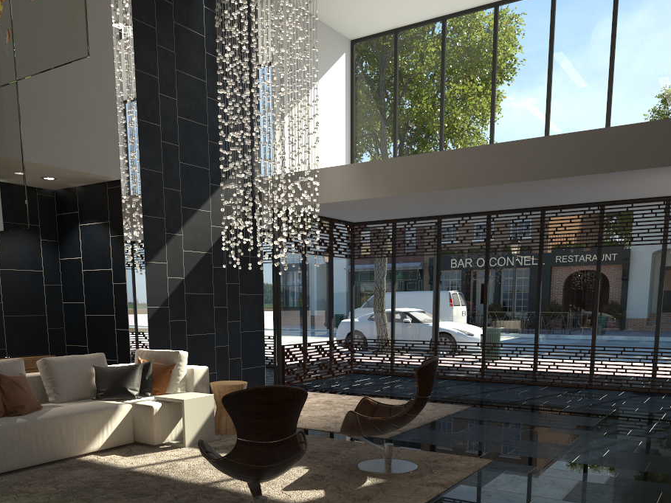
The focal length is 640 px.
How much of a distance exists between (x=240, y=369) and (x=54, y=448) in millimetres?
4434

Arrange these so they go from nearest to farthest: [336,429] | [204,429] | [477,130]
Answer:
[204,429]
[336,429]
[477,130]

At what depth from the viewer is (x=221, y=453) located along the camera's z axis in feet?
18.0

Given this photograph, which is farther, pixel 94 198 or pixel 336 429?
pixel 94 198

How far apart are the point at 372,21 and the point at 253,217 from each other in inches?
162

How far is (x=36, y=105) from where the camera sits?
280 inches

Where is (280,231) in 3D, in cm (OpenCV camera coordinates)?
(-86, -29, 1036)

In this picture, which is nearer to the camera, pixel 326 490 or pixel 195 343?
pixel 326 490

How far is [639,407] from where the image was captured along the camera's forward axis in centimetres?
799

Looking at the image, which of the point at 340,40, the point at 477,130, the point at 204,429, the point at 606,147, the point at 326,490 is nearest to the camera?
the point at 326,490

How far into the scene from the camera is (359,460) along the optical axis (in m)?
5.21

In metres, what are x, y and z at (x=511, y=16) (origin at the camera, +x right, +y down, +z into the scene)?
(2.70, -3.49, 11.02)

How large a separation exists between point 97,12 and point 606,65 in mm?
6942

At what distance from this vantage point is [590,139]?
7928mm

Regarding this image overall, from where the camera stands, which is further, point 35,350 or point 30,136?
point 35,350

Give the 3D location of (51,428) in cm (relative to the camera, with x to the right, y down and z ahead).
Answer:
(-238, 144, 510)

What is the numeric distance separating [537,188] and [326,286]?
4164mm

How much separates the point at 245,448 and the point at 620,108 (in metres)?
8.66

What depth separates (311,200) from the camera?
9999 millimetres

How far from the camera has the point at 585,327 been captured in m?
9.92

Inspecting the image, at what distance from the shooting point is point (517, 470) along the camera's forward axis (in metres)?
4.89

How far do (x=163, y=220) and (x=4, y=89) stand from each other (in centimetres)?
571

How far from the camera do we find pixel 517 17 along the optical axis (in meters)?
11.0
